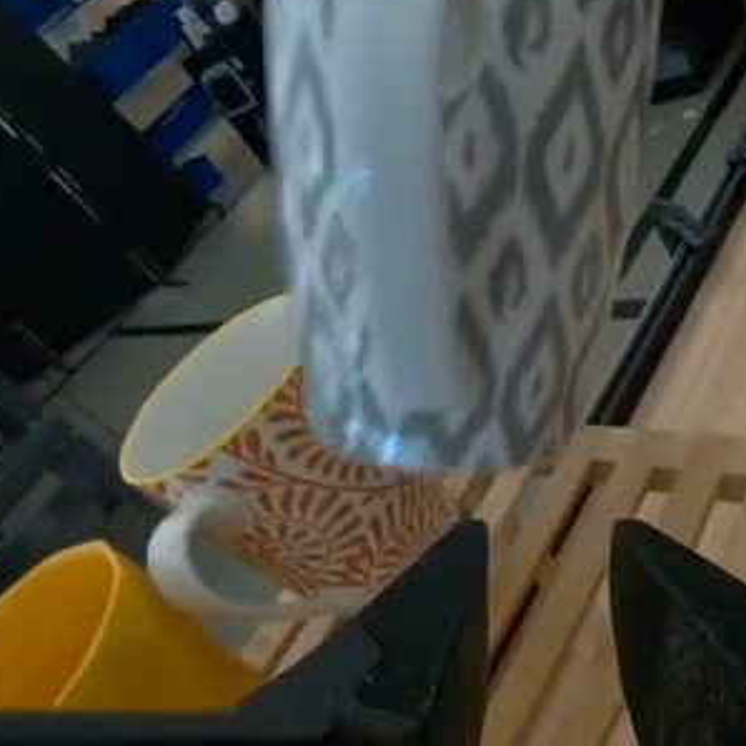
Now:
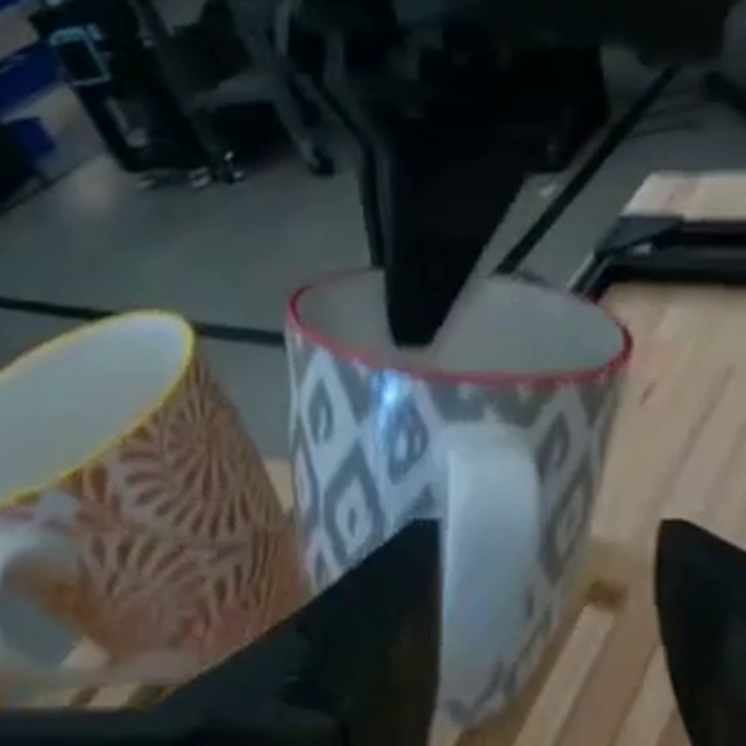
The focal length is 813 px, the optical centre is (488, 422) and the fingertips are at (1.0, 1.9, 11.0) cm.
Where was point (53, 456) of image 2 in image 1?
[225, 433]
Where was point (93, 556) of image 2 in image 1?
[263, 507]
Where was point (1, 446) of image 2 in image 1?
[179, 427]
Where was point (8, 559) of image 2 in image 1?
[195, 516]
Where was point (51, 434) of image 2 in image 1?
[220, 414]
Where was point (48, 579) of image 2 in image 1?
[232, 530]
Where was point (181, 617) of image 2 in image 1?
[347, 555]
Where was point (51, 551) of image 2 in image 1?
[228, 506]
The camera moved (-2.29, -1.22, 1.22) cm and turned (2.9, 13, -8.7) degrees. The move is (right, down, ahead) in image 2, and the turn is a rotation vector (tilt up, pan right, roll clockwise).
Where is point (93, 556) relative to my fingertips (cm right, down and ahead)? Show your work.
Match in image 1: (263, 507)
Lens distortion: small
With the camera's turn undone = (263, 507) rotated by (-2.9, -13, 8.7) degrees = (30, 506)
Shift in x = 30 - 93 = -63 px
Pixels from centre = 30 - 488 = -458 px
Depth = (focal length · move right - pixels from centre · move ahead) / shift = (813 · (-2.29) - (-458) · 1.22) / (-63) = (-1861.77 - (-558.76)) / (-63) = -1303.01 / (-63) = 20.7 cm
Right of the camera = (x - centre x) · depth / focal length = (93 - 488) · 20.7 / 813 = -10.1 cm
Down from the camera = (y - centre y) · depth / focal length = (556 - 422) · 20.7 / 813 = 3.4 cm
From the fingertips = (right, down, depth) - fingertips = (-10.1, 3.4, 20.7) - (1.0, 1.9, 11.0) = (-11.1, 1.5, 9.7) cm
Between the fingers? no
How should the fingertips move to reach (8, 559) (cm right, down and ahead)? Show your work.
Match in image 1: (195, 516)
Lens distortion: small
With the camera's turn undone = (195, 516) rotated by (-2.9, -13, 8.7) degrees = (-55, 505)
Shift in x = -55 - 8 = -63 px
Pixels from centre = -55 - 488 = -543 px
Depth = (focal length · move right - pixels from centre · move ahead) / shift = (813 · (-2.29) - (-543) · 1.22) / (-63) = (-1861.77 - (-662.46)) / (-63) = -1199.31 / (-63) = 19.0 cm
Right of the camera = (x - centre x) · depth / focal length = (8 - 488) · 19.0 / 813 = -11.2 cm
Down from the camera = (y - centre y) · depth / focal length = (559 - 422) · 19.0 / 813 = 3.2 cm
From the fingertips = (right, down, depth) - fingertips = (-11.2, 3.2, 19.0) - (1.0, 1.9, 11.0) = (-12.2, 1.3, 8.0) cm
Between the fingers? no
